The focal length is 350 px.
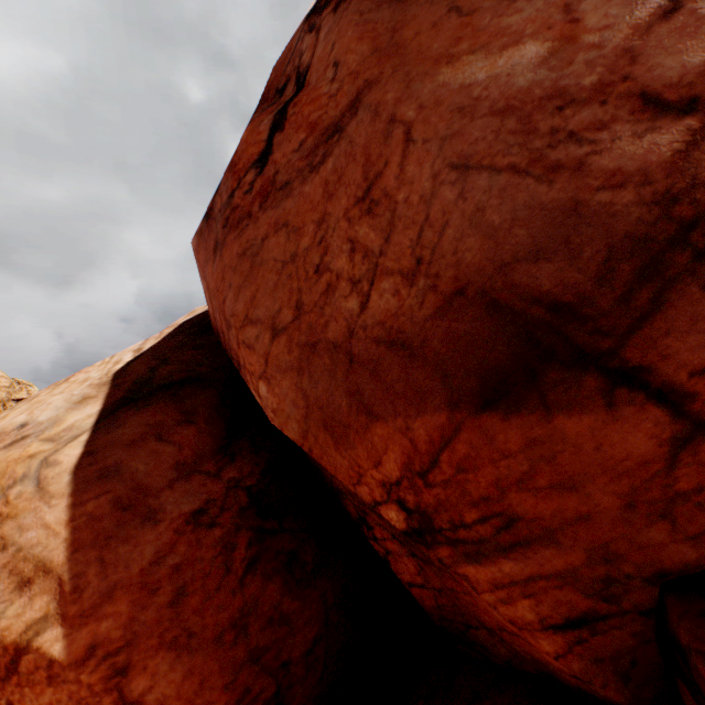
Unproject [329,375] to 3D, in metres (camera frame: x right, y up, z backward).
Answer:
(-0.33, -0.33, -5.13)

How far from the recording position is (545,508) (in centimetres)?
382

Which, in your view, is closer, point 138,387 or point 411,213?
point 411,213

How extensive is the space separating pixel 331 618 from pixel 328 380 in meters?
5.50

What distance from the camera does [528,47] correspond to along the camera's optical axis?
3682 millimetres

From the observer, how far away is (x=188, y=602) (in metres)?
5.75

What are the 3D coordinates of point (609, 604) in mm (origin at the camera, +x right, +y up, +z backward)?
(2967, -2904, -4066)

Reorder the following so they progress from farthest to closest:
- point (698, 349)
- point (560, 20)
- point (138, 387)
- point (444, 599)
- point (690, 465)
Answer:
point (138, 387) > point (444, 599) > point (560, 20) > point (690, 465) > point (698, 349)

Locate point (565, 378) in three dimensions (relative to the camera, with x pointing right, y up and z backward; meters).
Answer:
(1.99, -0.24, -3.29)

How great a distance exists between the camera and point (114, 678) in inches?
212

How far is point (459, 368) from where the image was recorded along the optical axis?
3.91 metres

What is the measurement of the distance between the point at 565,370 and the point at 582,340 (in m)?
0.31

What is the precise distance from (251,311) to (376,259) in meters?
2.51

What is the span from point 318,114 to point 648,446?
6.13 metres

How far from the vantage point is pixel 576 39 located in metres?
3.44

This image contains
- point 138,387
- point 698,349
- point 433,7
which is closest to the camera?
point 698,349

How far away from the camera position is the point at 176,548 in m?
5.91

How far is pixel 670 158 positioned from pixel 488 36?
256cm

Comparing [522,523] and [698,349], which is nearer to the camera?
[698,349]

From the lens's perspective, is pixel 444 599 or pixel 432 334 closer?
pixel 432 334

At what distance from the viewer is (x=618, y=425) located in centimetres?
330

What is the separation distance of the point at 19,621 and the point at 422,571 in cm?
656

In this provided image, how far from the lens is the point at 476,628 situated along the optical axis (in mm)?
6078
